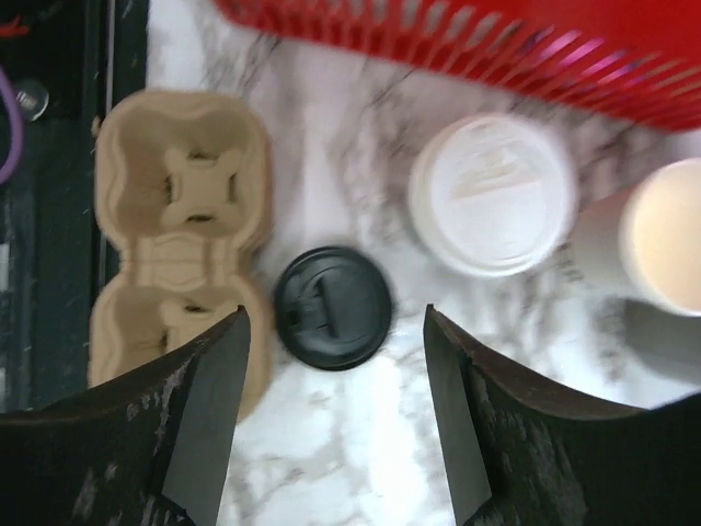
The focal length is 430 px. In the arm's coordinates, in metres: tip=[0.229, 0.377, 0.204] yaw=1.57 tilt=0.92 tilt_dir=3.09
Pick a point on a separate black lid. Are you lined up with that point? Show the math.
Separate black lid: at (332, 295)
Going straight down, the gripper lands at: (330, 301)
Offset right in the image ≈ 0.002 m
Offset up in the image ≈ 0.004 m
Image right, in the arm's axes = (cos(yaw), sin(yaw)) = (cos(1.57), sin(1.57)) = (0.001, 1.000)
Image up, in the arm's axes = (-sin(yaw), cos(yaw)) = (-1.000, 0.001)
Move = offset right · image right + offset up · image up = 0.002 · (0.001, 1.000) + 0.004 · (-1.000, 0.001) = (-0.004, 0.002) m
Target = tip + move = (0.229, 0.377) + (-0.004, 0.002) = (0.225, 0.379) m
Distance to move = √((-0.004)² + 0.002²) = 0.004 m
Lined up (within 0.02 m)? 0.004 < 0.02, so yes
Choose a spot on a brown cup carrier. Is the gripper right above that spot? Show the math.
Brown cup carrier: at (183, 186)
Going straight down, the gripper lands at: (330, 301)
Offset right in the image ≈ -0.104 m
Offset up in the image ≈ 0.083 m
Image right, in the arm's axes = (cos(yaw), sin(yaw)) = (cos(1.57), sin(1.57)) = (0.001, 1.000)
Image up, in the arm's axes = (-sin(yaw), cos(yaw)) = (-1.000, 0.001)
Move = offset right · image right + offset up · image up = -0.104 · (0.001, 1.000) + 0.083 · (-1.000, 0.001) = (-0.083, -0.104) m
Target = tip + move = (0.229, 0.377) + (-0.083, -0.104) = (0.146, 0.273) m
Distance to move = √((-0.083)² + (-0.104)²) = 0.133 m
Lined up (within 0.02 m)? 0.133 ≥ 0.02, so no
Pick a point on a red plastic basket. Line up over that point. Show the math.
Red plastic basket: at (611, 57)
Going straight down, the gripper lands at: (330, 301)
Offset right in the image ≈ 0.165 m
Offset up in the image ≈ 0.144 m
Image right, in the arm's axes = (cos(yaw), sin(yaw)) = (cos(1.57), sin(1.57)) = (0.001, 1.000)
Image up, in the arm's axes = (-sin(yaw), cos(yaw)) = (-1.000, 0.001)
Move = offset right · image right + offset up · image up = 0.165 · (0.001, 1.000) + 0.144 · (-1.000, 0.001) = (-0.144, 0.165) m
Target = tip + move = (0.229, 0.377) + (-0.144, 0.165) = (0.085, 0.542) m
Distance to move = √((-0.144)² + 0.165²) = 0.219 m
Lined up to begin with (within 0.02 m)? 0.219 ≥ 0.02, so no
